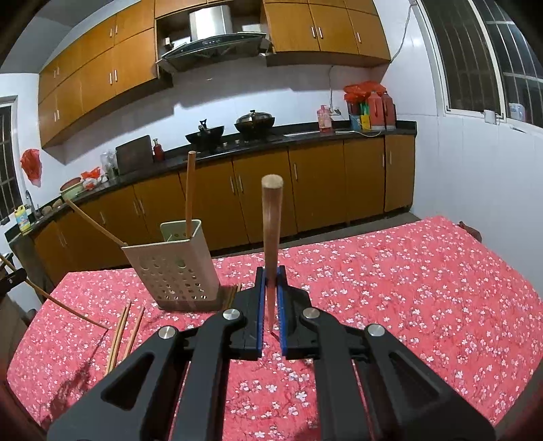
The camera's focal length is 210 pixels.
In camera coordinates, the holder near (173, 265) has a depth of 0.273 m.
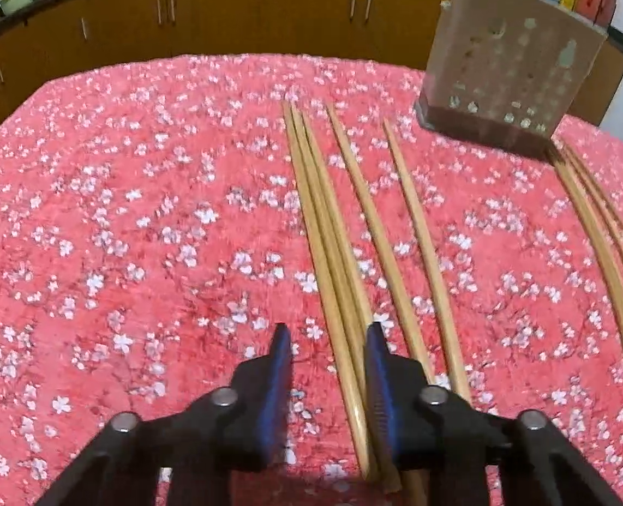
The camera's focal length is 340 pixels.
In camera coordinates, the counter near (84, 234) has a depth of 0.166 m.
